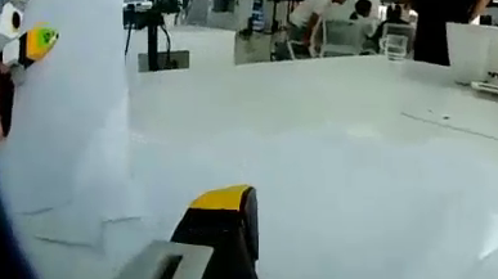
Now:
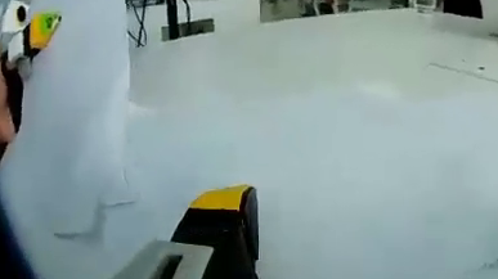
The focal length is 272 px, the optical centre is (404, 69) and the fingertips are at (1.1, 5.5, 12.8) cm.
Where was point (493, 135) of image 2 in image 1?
[456, 178]
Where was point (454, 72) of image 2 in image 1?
[421, 121]
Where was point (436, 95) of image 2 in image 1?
[406, 142]
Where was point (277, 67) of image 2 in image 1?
[259, 109]
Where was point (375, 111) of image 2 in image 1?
[352, 154]
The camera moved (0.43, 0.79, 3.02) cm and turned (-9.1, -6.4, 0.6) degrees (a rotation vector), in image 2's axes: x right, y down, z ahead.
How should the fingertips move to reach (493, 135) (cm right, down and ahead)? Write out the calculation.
Same point in image 1: (456, 178)
Lens distortion: small
Corrected for the turn = (456, 178) rotated by (9.1, 6.4, -0.6) degrees = (486, 132)
Parallax in x = 486 - 493 = -7 px, too small to triangulate
Estimated depth ≈ 18.9 cm
Right of the camera ≈ 6.6 cm
Down from the camera ≈ 4.9 cm
Offset = (right, down, depth) - fingertips = (6.6, 4.9, 18.9) - (1.1, 5.5, 12.8) = (5.5, -0.6, 6.1) cm
Between the fingers? no
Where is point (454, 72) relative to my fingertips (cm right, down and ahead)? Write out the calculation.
Same point in image 1: (421, 121)
Lens distortion: small
Corrected for the turn = (421, 121) rotated by (9.1, 6.4, -0.6) degrees = (452, 77)
Parallax in y = 77 - 72 = 5 px, too small to triangulate
Estimated depth ≈ 33.1 cm
Right of the camera = (x - centre x) · depth / focal length = (454 - 404) · 33.1 / 272 = 6.1 cm
Down from the camera = (y - centre y) · depth / focal length = (72 - 69) · 33.1 / 272 = 0.4 cm
Offset = (right, down, depth) - fingertips = (6.1, 0.4, 33.1) - (1.1, 5.5, 12.8) = (5.0, -5.1, 20.3) cm
Between the fingers? no
